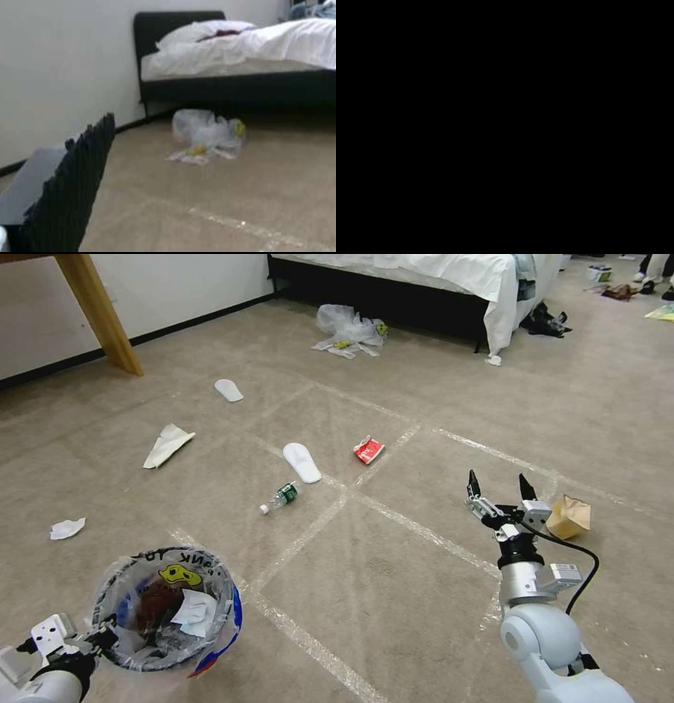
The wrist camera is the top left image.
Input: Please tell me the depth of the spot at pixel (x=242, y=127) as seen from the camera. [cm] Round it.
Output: Close to 206cm.
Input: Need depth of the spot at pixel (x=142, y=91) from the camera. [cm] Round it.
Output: Around 315cm.
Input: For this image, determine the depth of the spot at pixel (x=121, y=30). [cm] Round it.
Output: About 301cm.
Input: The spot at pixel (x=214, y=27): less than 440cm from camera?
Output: Yes
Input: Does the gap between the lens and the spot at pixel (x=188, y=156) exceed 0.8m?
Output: Yes
